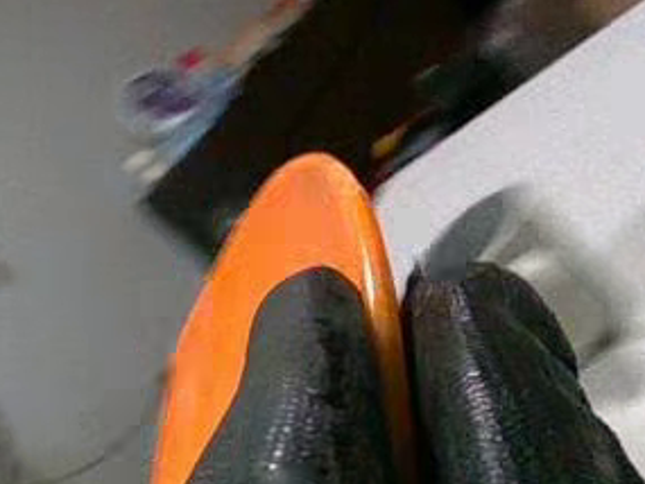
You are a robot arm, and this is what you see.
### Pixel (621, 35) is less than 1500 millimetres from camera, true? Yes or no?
Yes.

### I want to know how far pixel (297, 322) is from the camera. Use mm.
Looks like 81 millimetres.

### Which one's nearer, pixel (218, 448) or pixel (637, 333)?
Pixel (218, 448) is nearer the lens.

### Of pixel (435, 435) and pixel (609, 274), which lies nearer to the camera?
Pixel (435, 435) is in front.

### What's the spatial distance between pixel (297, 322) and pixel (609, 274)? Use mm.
Straight line: 458 millimetres.

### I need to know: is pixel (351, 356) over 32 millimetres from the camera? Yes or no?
Yes.

